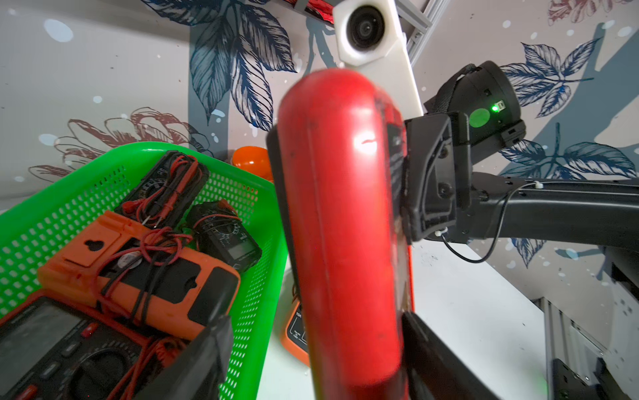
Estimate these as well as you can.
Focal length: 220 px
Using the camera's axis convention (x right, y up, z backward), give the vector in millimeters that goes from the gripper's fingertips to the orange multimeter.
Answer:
(-182, -21, -134)
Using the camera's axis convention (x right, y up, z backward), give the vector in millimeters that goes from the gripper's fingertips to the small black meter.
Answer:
(-136, -10, -239)
